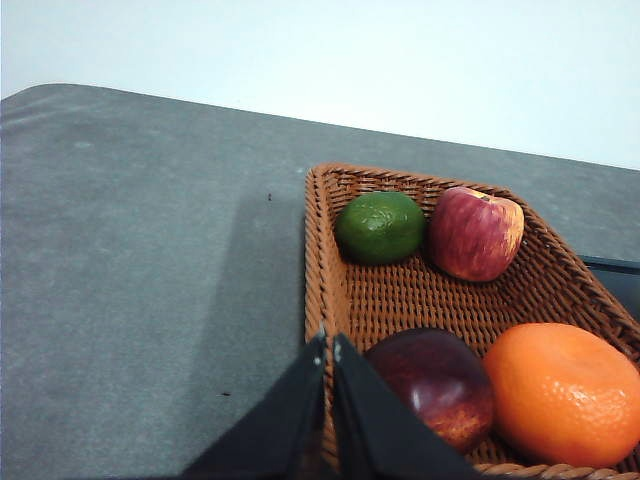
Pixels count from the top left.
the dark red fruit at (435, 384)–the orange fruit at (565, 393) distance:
0.064m
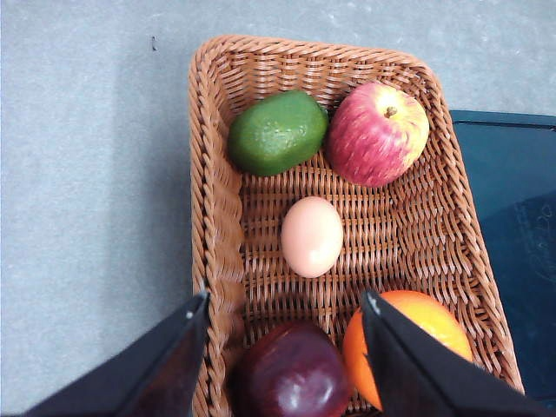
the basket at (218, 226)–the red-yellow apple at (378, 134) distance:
0.124m
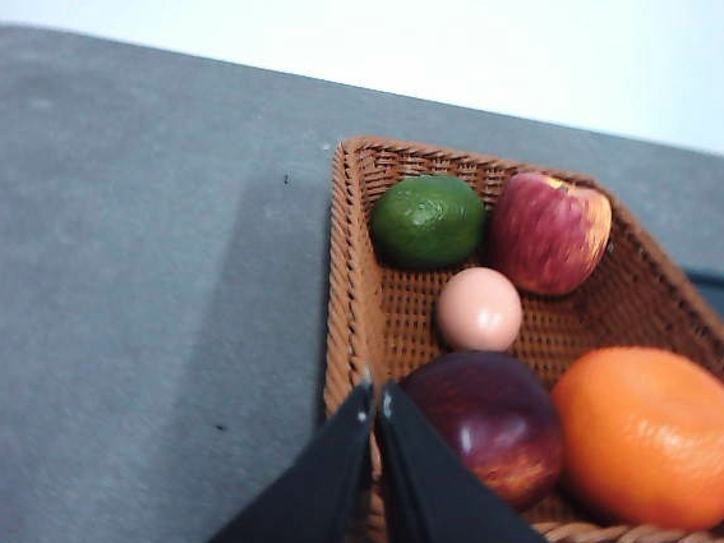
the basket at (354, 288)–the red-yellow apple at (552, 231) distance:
0.143m
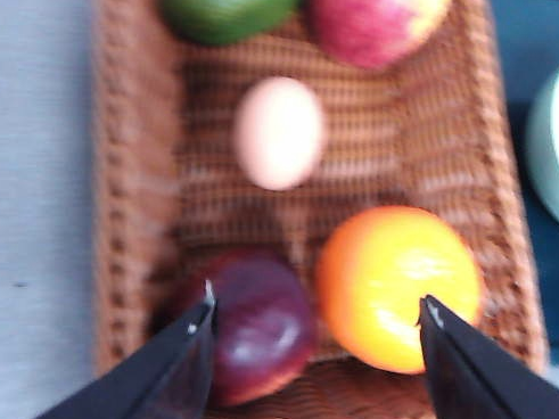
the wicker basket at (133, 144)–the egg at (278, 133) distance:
0.067m
